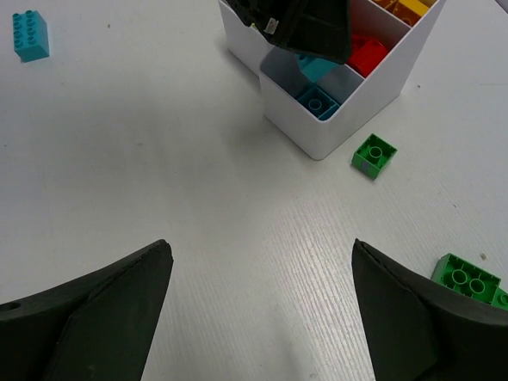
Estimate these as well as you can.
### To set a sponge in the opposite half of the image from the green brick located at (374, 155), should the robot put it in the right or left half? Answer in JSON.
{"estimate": "left"}

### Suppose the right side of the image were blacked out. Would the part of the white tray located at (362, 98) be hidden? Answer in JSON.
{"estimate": "yes"}

